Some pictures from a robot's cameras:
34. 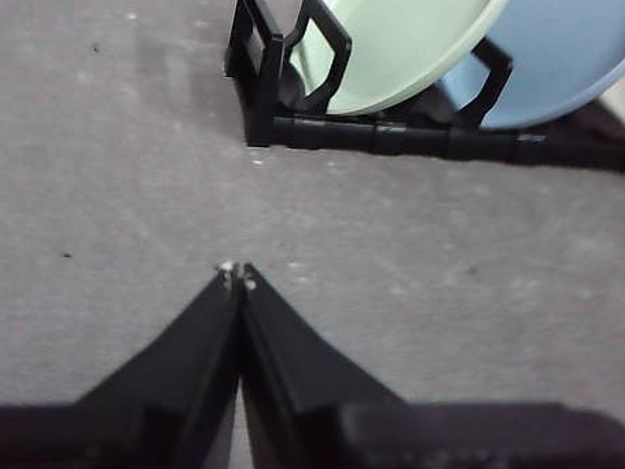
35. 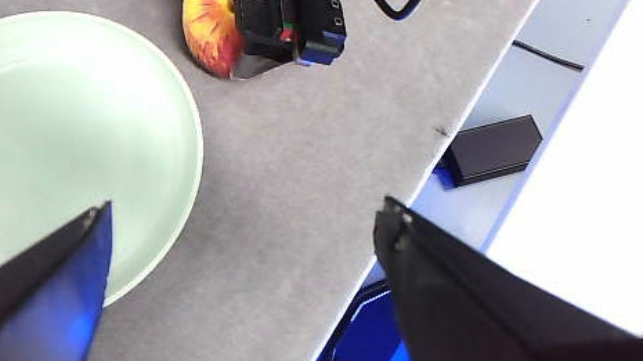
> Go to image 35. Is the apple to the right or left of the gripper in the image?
Left
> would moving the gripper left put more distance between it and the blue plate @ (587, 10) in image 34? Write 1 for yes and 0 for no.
1
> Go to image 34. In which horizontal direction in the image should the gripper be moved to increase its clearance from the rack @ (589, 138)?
Left
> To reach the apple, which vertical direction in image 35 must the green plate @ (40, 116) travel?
Up
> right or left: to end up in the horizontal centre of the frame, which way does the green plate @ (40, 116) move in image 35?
Right
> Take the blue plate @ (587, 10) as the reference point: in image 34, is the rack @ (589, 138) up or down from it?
Down
